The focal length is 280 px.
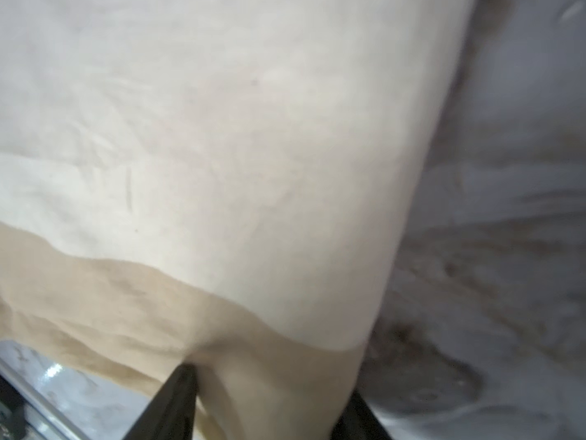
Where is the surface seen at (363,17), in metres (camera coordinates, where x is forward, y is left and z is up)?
(0.056, -0.013, 0.037)

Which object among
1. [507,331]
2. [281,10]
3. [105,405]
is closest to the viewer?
[281,10]

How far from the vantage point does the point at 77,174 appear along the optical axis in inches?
2.97

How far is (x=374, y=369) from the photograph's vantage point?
0.092m

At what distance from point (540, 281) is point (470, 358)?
0.026 metres

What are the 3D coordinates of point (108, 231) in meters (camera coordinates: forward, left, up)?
(0.079, 0.057, -0.003)

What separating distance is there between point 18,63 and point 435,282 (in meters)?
0.132

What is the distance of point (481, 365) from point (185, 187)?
0.091 m

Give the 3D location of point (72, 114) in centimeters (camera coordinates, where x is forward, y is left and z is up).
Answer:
(7.1, 6.2, 2.8)

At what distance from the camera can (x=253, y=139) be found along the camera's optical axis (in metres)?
0.062

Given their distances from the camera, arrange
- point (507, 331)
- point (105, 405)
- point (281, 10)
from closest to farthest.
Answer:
point (281, 10) < point (507, 331) < point (105, 405)

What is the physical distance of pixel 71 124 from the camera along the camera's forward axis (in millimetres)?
72

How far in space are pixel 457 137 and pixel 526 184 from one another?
17mm

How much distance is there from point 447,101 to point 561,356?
0.064m

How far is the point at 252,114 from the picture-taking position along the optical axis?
60 mm

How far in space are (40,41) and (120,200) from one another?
0.149 feet

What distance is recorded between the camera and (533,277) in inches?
2.86

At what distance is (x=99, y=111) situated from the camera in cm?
6.8

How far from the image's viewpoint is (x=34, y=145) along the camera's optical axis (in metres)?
0.078

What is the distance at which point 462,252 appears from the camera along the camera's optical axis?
75mm

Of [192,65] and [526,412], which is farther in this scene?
[526,412]

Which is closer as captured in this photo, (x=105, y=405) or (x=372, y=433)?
(x=372, y=433)
